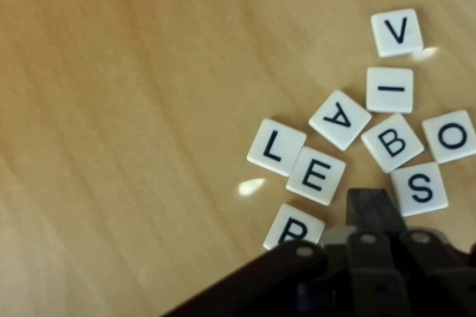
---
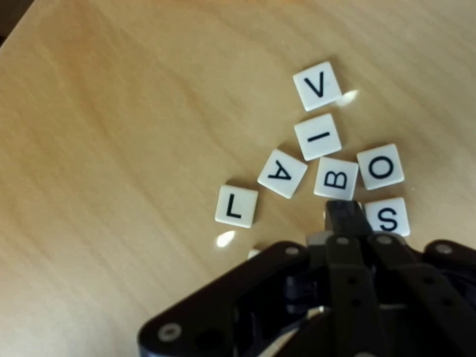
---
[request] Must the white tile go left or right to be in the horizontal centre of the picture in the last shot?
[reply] left
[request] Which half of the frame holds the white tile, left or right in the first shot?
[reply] right
